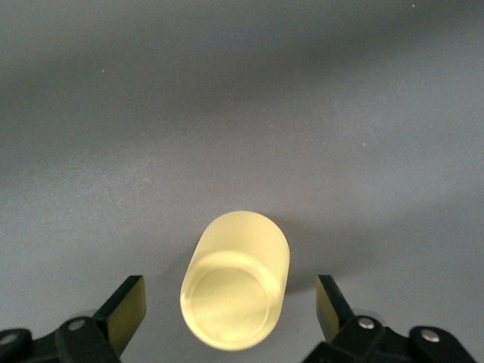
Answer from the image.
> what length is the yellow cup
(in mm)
95 millimetres
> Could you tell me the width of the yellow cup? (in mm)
58 millimetres
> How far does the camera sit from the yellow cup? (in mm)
156 millimetres
